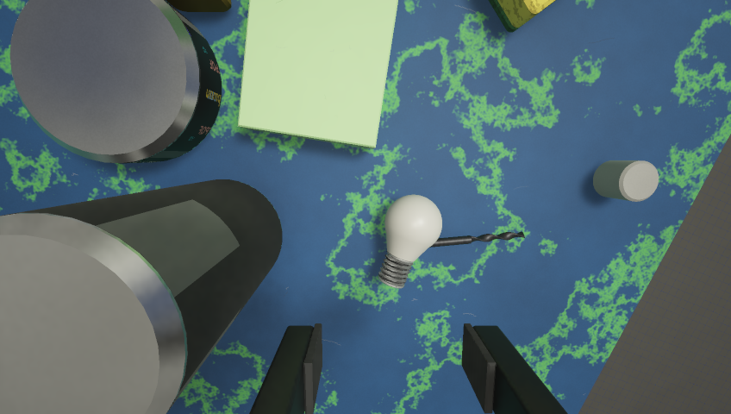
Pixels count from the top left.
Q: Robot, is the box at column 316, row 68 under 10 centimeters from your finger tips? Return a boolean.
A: False
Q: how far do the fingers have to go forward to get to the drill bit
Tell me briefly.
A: About 9.5 centimeters.
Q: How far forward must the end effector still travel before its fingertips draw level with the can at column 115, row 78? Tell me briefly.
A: About 5.8 centimeters, forward only.
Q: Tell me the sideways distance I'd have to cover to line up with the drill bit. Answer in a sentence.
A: That's 5.8 centimeters to the right.
